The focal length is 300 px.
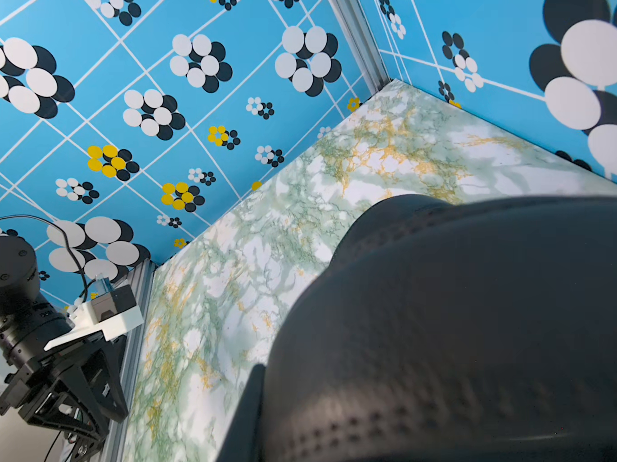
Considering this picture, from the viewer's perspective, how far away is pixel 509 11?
1.014ft

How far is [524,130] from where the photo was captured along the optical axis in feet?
1.293

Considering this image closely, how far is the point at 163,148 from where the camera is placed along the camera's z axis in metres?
0.642

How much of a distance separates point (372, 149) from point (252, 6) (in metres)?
0.338

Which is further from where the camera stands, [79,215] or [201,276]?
[79,215]

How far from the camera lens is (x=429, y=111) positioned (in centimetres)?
51.4

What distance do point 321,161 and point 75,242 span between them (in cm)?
65.0

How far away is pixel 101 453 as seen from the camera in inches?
18.81

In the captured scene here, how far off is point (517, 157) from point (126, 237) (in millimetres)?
823

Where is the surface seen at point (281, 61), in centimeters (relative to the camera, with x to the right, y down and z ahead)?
(-5.8, -33.1, 60.7)

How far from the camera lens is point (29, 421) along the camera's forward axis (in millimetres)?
306

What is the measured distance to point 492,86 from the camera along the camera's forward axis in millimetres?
396

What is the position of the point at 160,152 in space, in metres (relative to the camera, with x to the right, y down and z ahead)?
(-0.333, -0.167, 0.645)

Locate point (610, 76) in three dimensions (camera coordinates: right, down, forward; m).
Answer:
(0.251, -0.122, 0.265)

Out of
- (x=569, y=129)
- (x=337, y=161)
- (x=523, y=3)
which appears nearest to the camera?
(x=523, y=3)

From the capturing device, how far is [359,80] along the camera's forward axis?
67.0cm

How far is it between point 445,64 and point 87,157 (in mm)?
705

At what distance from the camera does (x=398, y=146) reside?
505mm

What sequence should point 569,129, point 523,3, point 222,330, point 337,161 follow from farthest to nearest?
point 337,161
point 222,330
point 569,129
point 523,3

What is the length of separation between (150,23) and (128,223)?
1.439 ft

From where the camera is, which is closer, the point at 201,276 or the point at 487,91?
the point at 487,91

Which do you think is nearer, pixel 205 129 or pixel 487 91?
pixel 487 91

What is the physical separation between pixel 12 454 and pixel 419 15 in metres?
1.074
